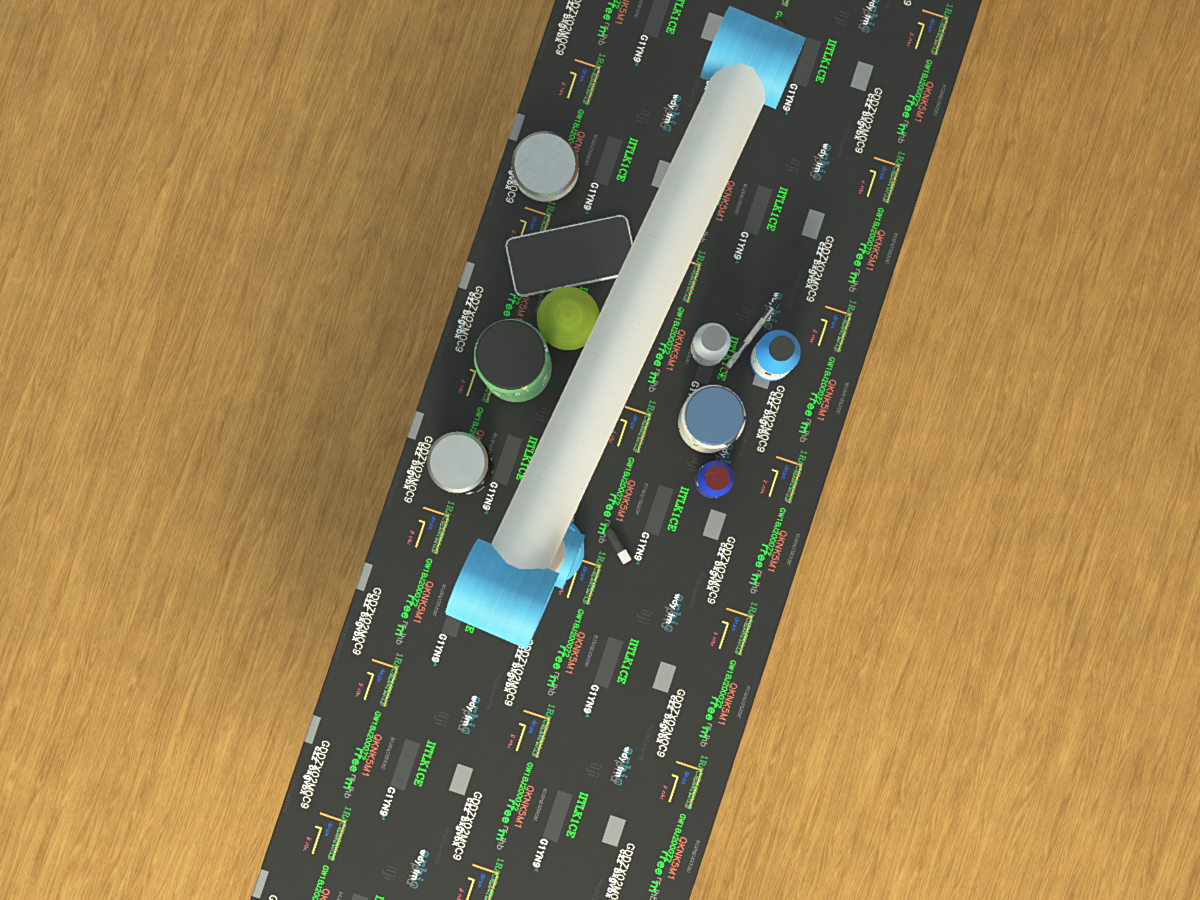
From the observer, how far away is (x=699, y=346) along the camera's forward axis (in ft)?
6.76

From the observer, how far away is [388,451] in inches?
121.73

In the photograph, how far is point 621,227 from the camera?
2.15 m

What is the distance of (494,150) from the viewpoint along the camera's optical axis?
3122mm

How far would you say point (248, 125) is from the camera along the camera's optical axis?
3.13 meters

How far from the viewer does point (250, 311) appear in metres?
3.11

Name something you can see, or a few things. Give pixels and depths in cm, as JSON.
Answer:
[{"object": "phone", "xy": [569, 255], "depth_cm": 214.9}, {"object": "jar", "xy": [711, 418], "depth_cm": 202.1}]

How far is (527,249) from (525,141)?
0.14 meters

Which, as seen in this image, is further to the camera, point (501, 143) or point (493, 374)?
point (501, 143)

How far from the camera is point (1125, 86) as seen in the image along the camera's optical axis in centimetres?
312.5

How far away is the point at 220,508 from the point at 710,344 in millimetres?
1360

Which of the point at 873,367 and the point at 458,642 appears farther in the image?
the point at 873,367

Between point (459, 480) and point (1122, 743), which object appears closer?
point (459, 480)

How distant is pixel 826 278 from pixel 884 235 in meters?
0.09

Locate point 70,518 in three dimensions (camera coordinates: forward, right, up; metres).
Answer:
(3.087, -0.971, -0.126)

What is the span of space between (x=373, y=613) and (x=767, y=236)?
0.69 metres

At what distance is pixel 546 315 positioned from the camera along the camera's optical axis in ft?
6.85

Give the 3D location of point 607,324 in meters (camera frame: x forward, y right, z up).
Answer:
(1.433, 0.006, 0.107)
